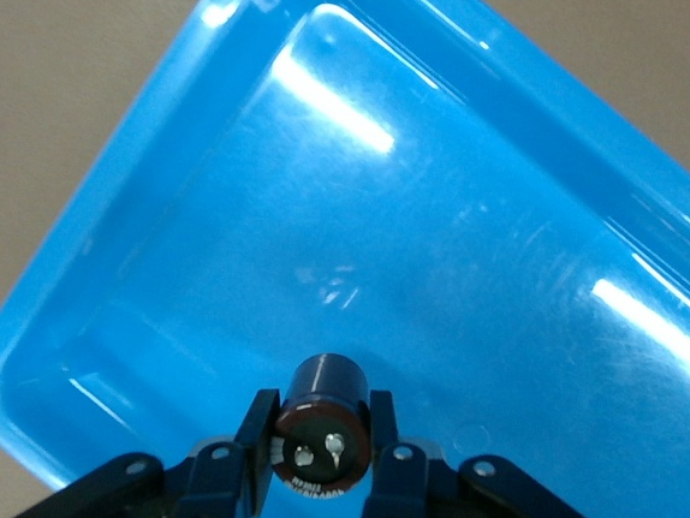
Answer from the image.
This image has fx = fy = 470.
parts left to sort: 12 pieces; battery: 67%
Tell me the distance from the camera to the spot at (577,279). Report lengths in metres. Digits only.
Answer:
0.196
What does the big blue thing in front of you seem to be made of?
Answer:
It seems to be made of shiny plastic.
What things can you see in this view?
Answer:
I can see a blue tray on a brown surface and a capacitor held between my black gripper fingers.
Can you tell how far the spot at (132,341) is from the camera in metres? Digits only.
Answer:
0.223
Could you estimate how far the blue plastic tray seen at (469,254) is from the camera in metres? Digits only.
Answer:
0.199
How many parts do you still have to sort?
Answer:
I still have 12 pieces left to sort.
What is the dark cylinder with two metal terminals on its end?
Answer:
A capacitor
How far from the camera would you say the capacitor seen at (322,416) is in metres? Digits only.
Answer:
0.130
